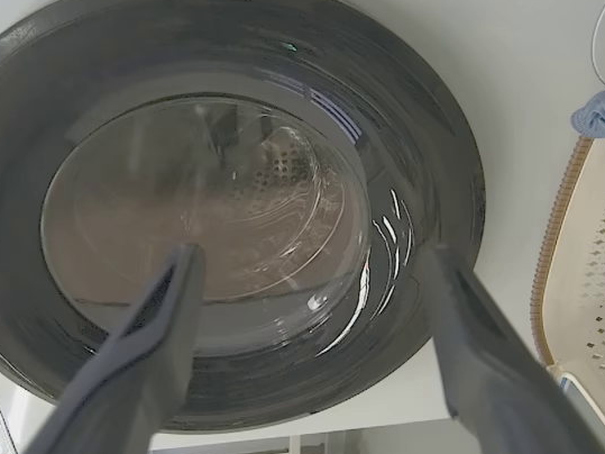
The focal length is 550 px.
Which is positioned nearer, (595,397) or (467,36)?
(467,36)

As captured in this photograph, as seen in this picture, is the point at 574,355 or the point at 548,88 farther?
the point at 574,355

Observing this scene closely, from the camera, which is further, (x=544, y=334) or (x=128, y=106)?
(x=544, y=334)

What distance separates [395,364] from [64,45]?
1.373 feet

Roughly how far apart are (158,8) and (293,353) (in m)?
0.369

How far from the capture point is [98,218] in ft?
1.573

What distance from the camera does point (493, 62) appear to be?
419 mm

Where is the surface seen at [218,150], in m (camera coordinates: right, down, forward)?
(-0.072, -0.065, 0.466)

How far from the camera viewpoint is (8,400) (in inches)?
22.13

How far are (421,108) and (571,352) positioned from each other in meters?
0.288

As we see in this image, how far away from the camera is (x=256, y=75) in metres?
0.370

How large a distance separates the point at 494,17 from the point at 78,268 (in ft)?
1.337

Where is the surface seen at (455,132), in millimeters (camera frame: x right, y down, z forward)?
(113, -70, 403)

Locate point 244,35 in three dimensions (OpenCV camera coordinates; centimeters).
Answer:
(-3.7, -12.1, 33.9)

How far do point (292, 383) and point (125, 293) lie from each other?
19.0 centimetres

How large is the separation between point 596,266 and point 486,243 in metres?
0.102

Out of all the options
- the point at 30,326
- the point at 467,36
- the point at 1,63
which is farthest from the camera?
the point at 30,326

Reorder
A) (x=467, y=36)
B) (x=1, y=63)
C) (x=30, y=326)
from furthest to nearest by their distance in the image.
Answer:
(x=30, y=326)
(x=467, y=36)
(x=1, y=63)

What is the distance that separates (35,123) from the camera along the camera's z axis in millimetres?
364

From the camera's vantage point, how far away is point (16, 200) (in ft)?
1.347

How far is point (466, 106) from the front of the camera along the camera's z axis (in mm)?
441

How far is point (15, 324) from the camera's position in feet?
1.563

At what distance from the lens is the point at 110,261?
511 mm
